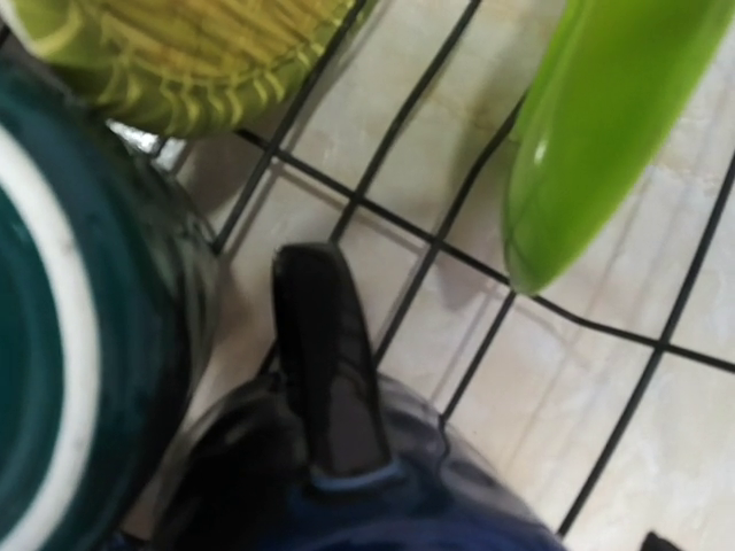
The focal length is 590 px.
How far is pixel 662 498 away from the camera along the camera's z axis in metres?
0.224

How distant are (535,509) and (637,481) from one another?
1.93 inches

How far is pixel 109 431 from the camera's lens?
0.064 m

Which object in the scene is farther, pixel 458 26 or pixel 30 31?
pixel 458 26

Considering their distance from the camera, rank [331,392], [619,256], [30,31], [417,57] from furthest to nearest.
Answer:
[619,256] > [417,57] > [331,392] > [30,31]

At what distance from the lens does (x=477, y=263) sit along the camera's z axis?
0.177 meters

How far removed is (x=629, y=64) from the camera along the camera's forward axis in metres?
0.072

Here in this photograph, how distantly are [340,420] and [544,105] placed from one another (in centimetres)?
6.2

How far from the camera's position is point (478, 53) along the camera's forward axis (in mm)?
187

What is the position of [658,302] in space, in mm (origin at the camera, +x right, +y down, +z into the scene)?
(115, 10, 213)

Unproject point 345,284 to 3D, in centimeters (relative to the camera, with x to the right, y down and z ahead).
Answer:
(-0.3, 0.1, 10.2)

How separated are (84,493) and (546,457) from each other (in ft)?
0.592

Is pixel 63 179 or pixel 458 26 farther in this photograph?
pixel 458 26

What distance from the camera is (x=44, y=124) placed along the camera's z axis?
63mm

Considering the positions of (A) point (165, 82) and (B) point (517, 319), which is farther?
(B) point (517, 319)

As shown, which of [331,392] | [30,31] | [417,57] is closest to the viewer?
[30,31]

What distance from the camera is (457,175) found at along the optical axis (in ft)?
0.616

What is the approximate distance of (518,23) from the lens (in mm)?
189

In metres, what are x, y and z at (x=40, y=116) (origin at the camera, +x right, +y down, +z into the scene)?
(-0.038, -0.019, 0.064)

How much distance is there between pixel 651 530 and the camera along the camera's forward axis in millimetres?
224

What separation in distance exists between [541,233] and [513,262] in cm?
1.7

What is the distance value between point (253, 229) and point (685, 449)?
0.198 meters
